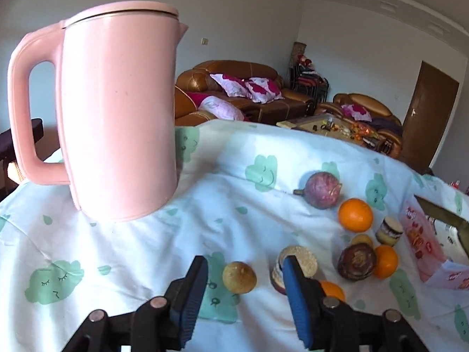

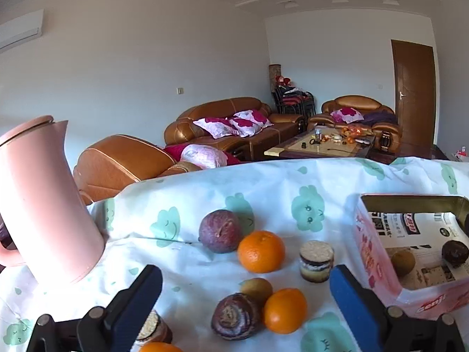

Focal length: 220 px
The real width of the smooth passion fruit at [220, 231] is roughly 4.7 centimetres.
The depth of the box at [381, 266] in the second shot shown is 15.1 centimetres.
